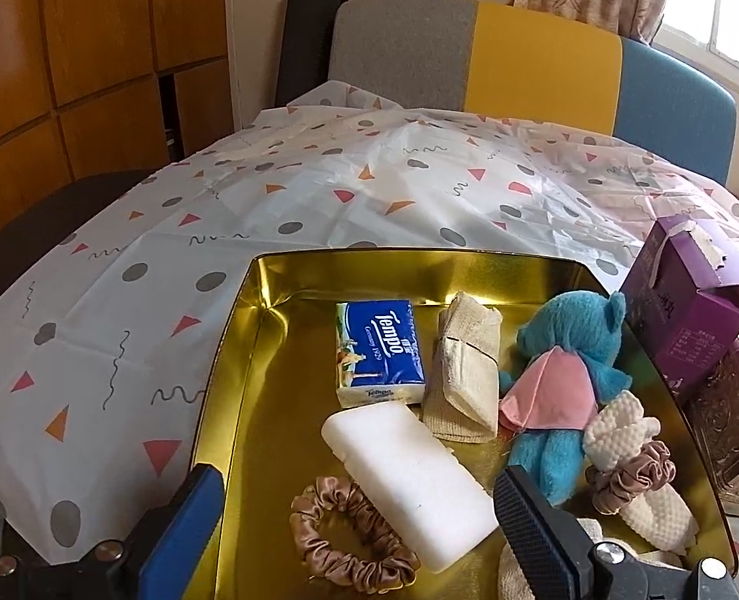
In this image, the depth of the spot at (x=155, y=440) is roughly 8.8 inches.
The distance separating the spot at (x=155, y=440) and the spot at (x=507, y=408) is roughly 8.9 inches.
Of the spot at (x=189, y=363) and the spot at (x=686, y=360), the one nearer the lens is the spot at (x=686, y=360).
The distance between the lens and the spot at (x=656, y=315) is 9.2 inches.
